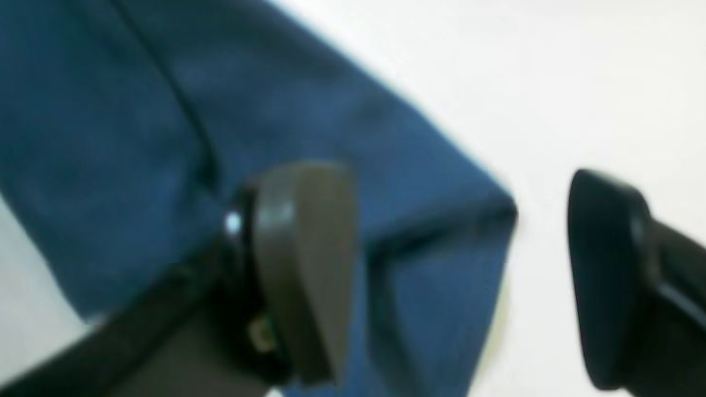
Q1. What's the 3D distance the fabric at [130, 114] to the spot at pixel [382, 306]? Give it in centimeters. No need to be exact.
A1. 13 centimetres

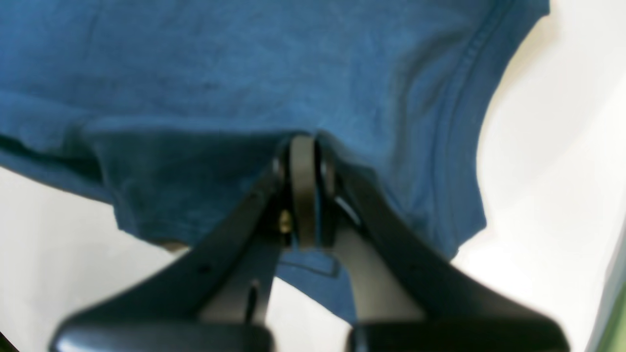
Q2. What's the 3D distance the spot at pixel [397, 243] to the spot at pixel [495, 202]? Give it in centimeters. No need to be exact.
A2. 14 centimetres

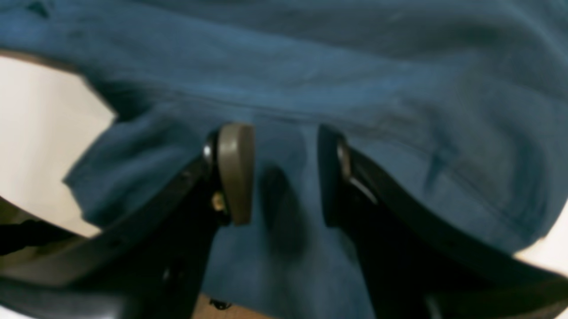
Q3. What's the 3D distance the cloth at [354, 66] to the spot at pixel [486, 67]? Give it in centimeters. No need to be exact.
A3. 9 centimetres

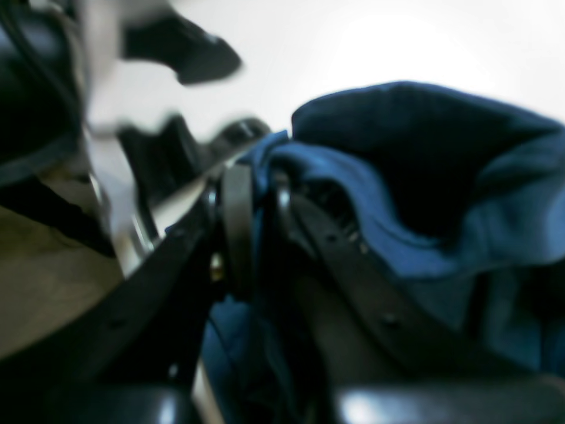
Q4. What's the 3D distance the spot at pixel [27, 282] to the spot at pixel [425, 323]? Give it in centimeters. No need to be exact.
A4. 148 centimetres

